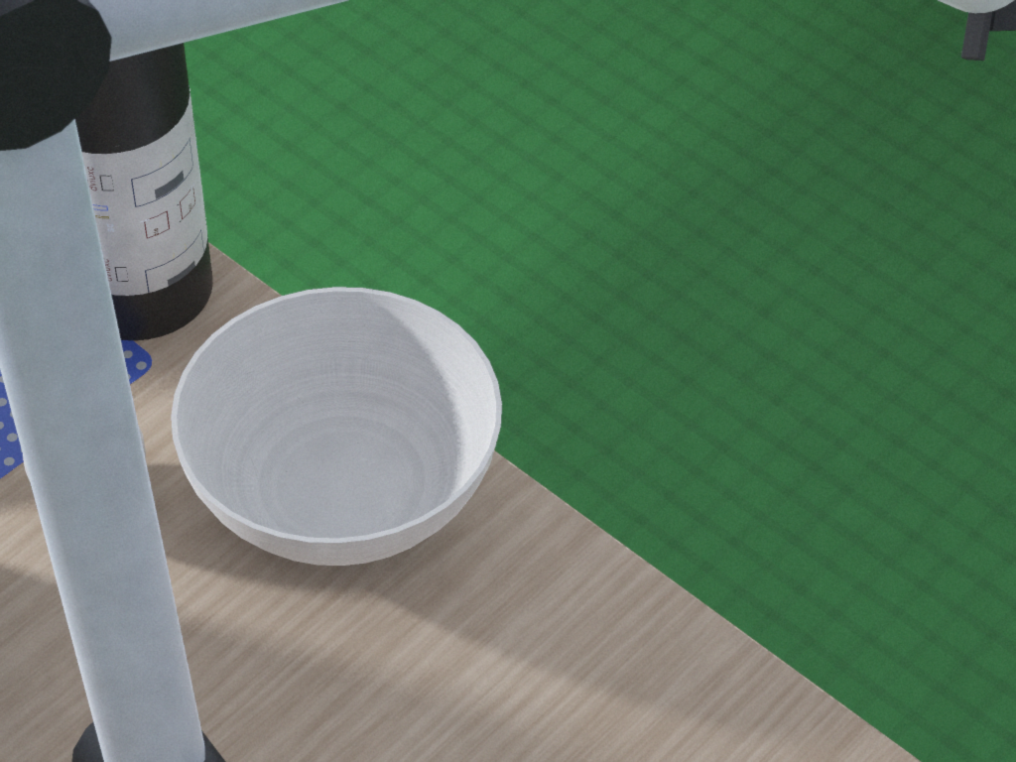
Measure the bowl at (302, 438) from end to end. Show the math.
Physical size ≈ 17.9 cm
Endpoints: (191, 483), (490, 364)
Apparent size = √((490 - 191)² + (483 - 364)²) = 322 px
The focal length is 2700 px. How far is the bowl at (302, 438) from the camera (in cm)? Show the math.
Depth = focal length × physical size / apparent size = 2700 × 17.9 / 322 = 150.1 cm
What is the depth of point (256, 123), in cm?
287.8
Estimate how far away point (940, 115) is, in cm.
288.7
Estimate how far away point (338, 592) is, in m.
1.47
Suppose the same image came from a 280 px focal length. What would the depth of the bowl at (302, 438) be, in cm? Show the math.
Depth = focal length × physical size / apparent size = 280 × 17.9 / 322 = 15.6 cm
